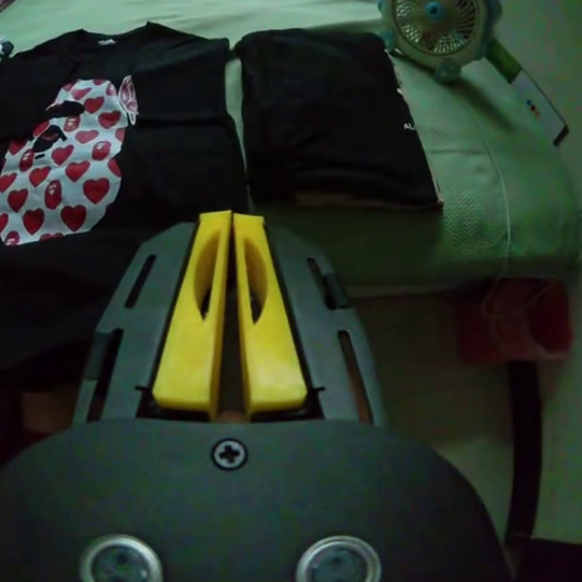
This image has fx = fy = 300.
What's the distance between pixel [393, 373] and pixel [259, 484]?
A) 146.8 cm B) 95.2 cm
B
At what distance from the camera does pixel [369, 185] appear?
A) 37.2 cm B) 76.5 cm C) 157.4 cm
A
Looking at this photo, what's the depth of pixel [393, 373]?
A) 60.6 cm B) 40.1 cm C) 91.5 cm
C
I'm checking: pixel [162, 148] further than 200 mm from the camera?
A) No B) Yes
B
